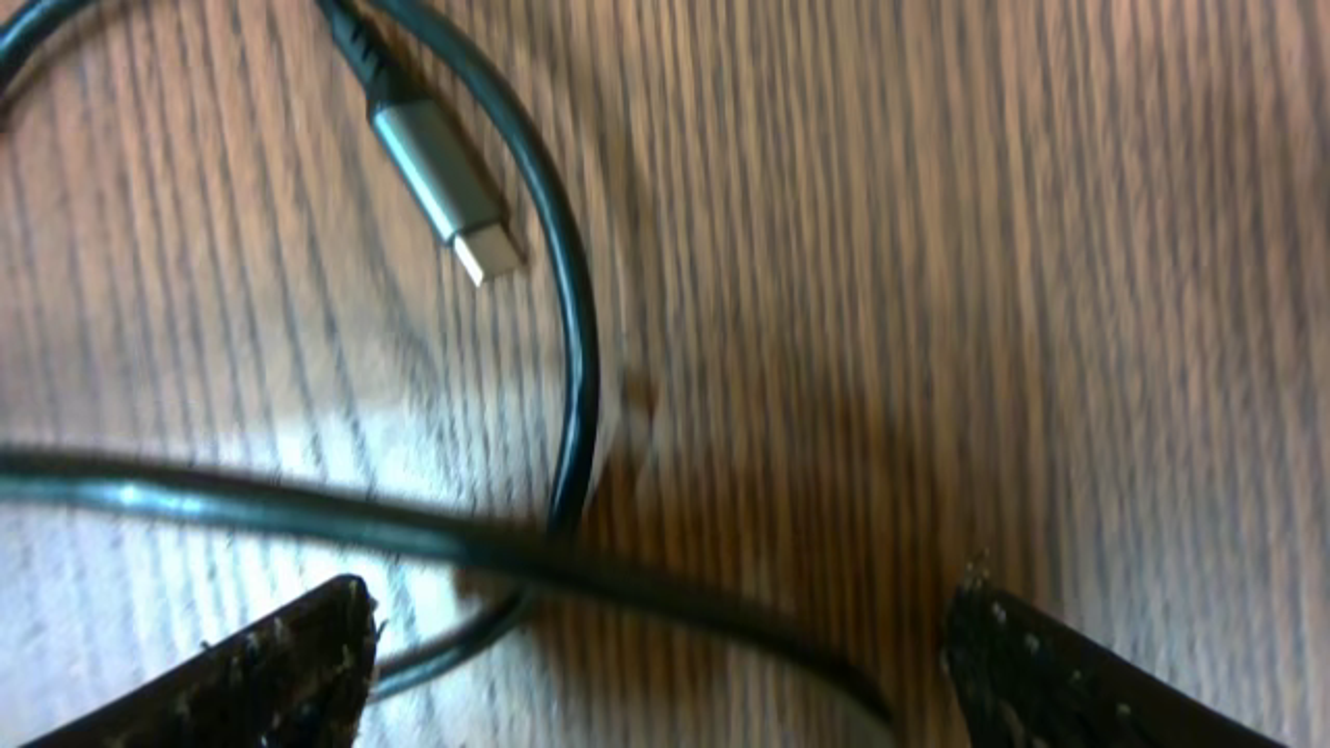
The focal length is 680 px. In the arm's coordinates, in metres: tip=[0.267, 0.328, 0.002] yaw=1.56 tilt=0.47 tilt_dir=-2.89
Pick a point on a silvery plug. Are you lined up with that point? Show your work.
Silvery plug: pixel (443, 192)
Going straight down, the gripper lands at: (666, 597)
Gap right in the picture ≈ -0.033 m
Gap up in the picture ≈ 0.061 m
Picture right, in the arm's axes = (cos(yaw), sin(yaw)) = (cos(1.56), sin(1.56)) = (0.011, 1.000)
Picture up, in the arm's axes = (-sin(yaw), cos(yaw)) = (-1.000, 0.011)
Move = gap right * picture right + gap up * picture up = -0.033 * (0.011, 1.000) + 0.061 * (-1.000, 0.011) = (-0.061, -0.032) m
Target = tip + move = (0.267, 0.328) + (-0.061, -0.032) = (0.206, 0.296) m
Distance to move = sqrt((-0.061)^2 + (-0.032)^2) = 0.069 m
Lined up (within 0.02 m)? 0.069 >= 0.02, so no
